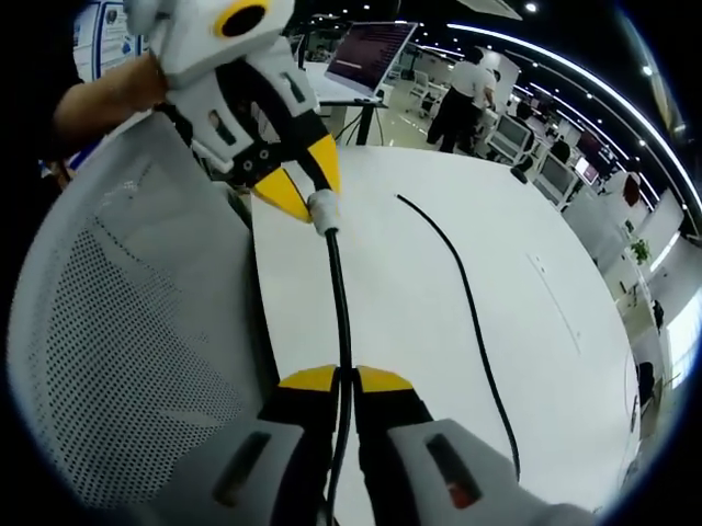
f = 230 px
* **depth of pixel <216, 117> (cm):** 9.4
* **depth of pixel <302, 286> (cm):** 29.4
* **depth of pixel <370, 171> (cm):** 49.4
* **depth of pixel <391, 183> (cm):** 48.0
